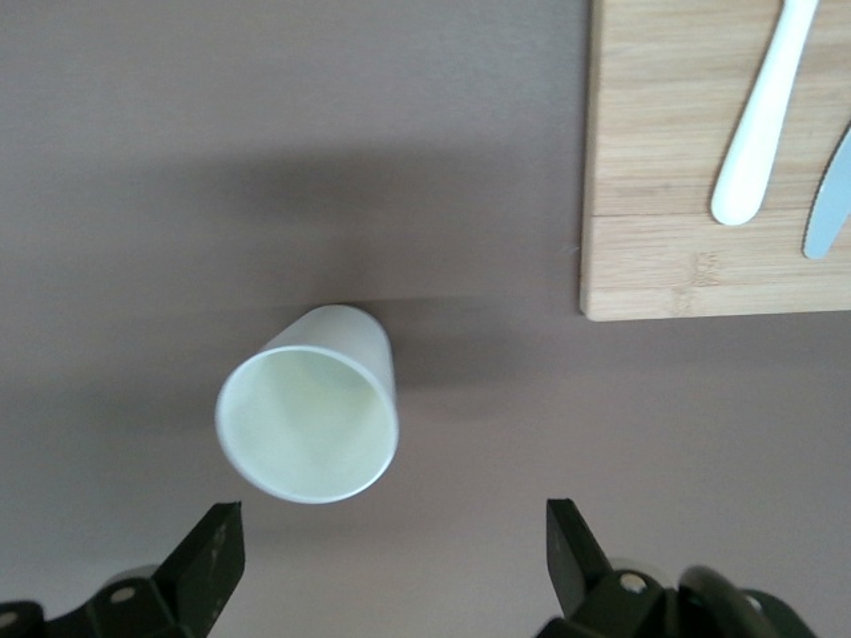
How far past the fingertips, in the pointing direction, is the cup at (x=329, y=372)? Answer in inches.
5.1 in.
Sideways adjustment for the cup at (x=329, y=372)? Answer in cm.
4.4 cm left.
